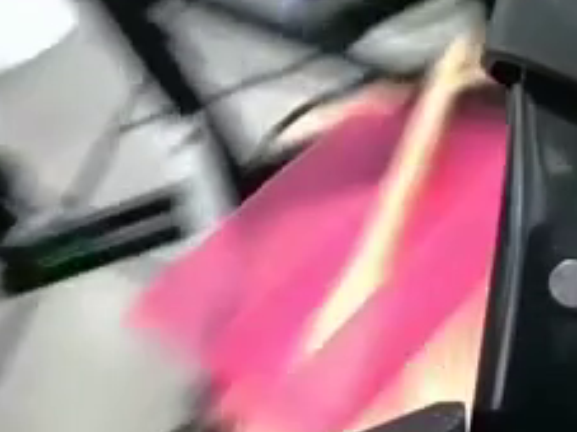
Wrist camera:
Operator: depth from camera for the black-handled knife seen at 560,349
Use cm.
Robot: The depth is 9.7 cm.
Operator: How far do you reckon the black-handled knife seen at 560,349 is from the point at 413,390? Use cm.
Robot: My estimate is 42.2 cm.
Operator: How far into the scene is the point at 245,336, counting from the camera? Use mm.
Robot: Roughly 635 mm from the viewpoint.
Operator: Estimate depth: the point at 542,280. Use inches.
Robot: It's roughly 3.9 in from the lens.
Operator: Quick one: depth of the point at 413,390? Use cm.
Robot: The camera is 50.6 cm from the point at 413,390.
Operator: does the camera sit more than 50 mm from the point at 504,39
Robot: yes
